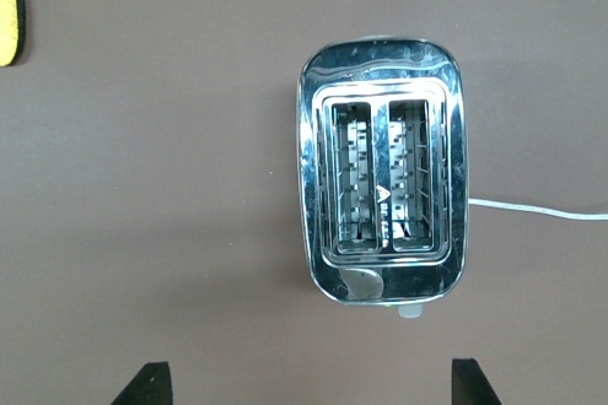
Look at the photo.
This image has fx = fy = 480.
How long is it, the toaster seen at 382,172, in m? Probably 0.247 metres.
From this photo, how wide is the toaster seen at 382,172, in m? About 0.155 metres.
